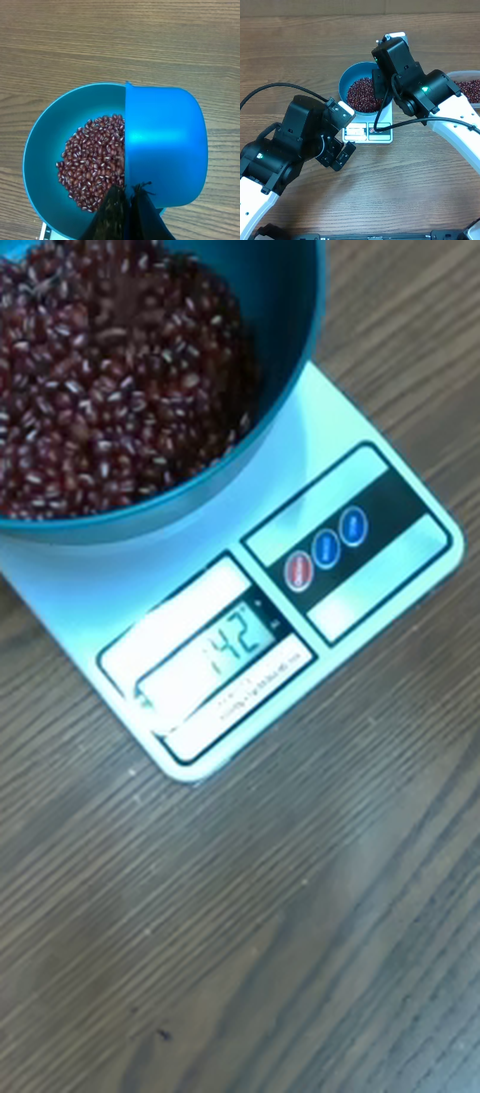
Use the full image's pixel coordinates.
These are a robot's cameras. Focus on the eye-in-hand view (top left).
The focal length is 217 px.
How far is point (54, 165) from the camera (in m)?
0.273
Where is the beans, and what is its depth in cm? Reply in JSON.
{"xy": [91, 167], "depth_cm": 26.7}
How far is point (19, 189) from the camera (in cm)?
31.8
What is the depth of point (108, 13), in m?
0.400
